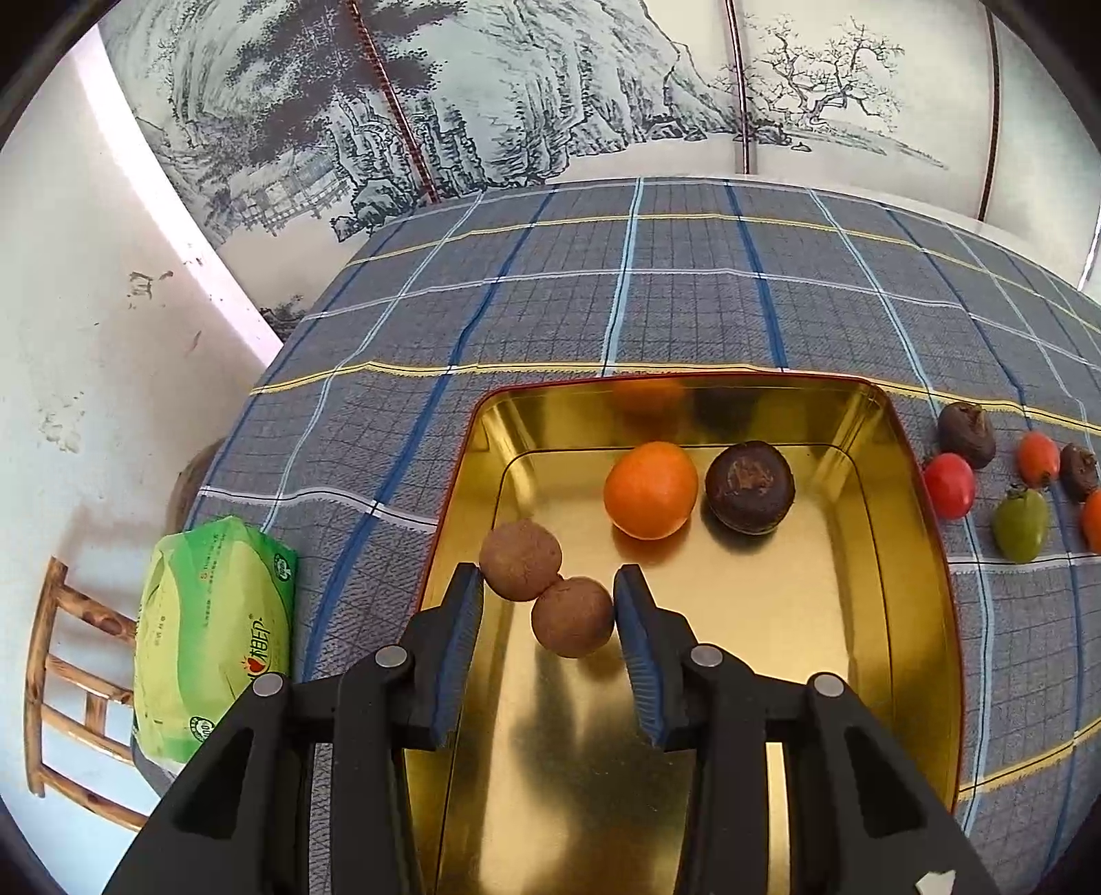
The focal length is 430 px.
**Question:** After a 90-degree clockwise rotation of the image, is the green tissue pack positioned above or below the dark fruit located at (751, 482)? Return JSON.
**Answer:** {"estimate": "above"}

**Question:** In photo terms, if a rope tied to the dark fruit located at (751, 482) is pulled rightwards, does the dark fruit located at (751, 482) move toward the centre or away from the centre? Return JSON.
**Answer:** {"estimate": "away from the centre"}

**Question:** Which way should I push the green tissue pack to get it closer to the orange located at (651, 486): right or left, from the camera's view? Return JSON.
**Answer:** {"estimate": "right"}

